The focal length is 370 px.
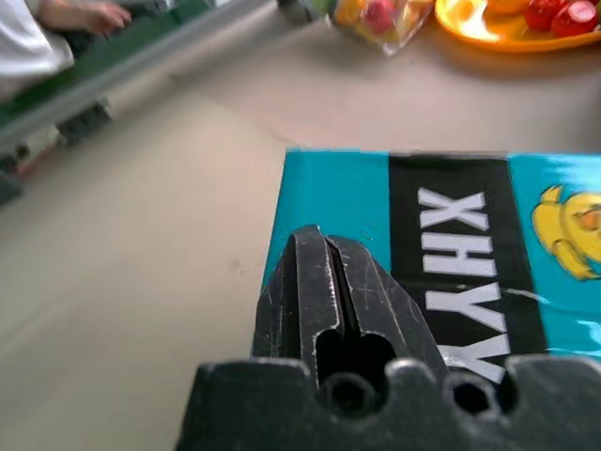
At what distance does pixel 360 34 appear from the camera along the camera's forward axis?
0.391 meters

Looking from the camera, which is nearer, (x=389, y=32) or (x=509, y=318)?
(x=509, y=318)

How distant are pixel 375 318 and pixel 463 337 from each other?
5.5 centimetres

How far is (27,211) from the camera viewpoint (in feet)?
1.362

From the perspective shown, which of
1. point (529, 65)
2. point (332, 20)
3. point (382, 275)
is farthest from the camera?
point (332, 20)

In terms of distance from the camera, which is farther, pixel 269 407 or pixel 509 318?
pixel 509 318

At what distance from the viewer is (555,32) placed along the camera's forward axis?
297mm

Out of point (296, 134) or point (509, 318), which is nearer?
point (509, 318)

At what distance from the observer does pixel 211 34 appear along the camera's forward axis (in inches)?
15.55

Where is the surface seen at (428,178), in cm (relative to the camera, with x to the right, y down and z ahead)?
(4.9, -1.7, 13.8)

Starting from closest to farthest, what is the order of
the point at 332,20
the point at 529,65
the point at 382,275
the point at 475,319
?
the point at 382,275, the point at 475,319, the point at 529,65, the point at 332,20

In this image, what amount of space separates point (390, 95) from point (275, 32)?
23.8cm

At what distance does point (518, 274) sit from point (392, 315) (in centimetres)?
7.2

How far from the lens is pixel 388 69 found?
0.359 m

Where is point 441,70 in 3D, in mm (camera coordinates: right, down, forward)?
(131, -138, 330)

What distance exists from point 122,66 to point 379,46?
26.9 cm

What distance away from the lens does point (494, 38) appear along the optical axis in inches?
12.90

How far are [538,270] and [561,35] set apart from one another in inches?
10.95

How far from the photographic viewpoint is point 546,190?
12.5cm

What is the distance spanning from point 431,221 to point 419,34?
32.8cm

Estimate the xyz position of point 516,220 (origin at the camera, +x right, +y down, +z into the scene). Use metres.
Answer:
(0.073, -0.002, 0.122)

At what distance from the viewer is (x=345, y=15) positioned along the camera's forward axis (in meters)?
0.386

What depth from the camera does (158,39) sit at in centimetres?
38.9
